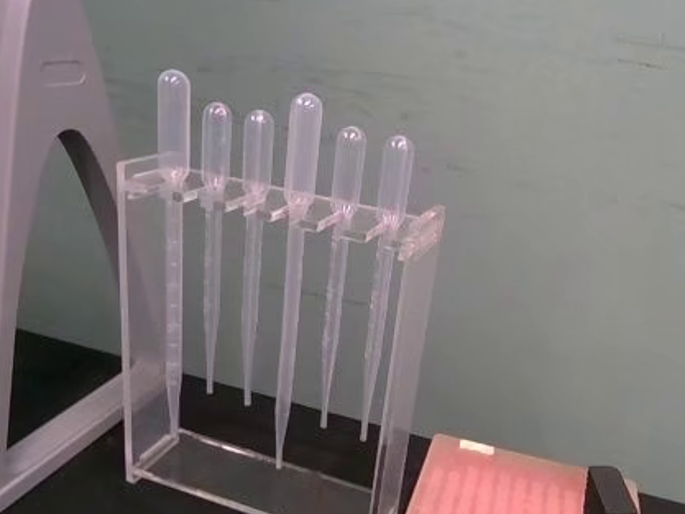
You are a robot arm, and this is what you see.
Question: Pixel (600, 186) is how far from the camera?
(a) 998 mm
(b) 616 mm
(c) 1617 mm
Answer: b

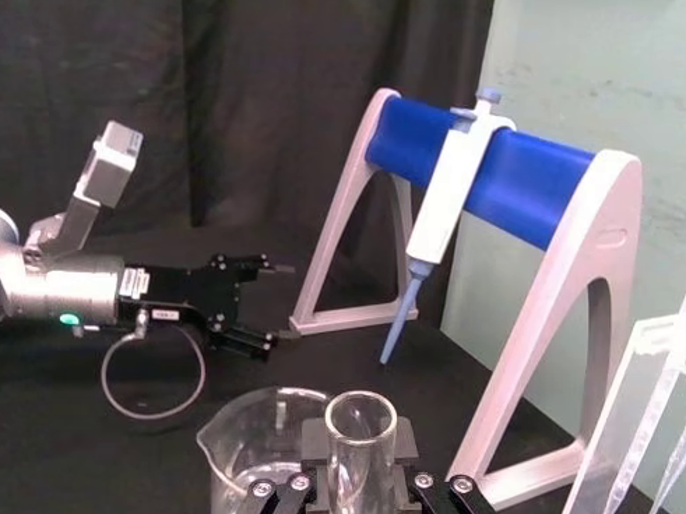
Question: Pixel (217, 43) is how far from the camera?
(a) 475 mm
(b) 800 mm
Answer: b

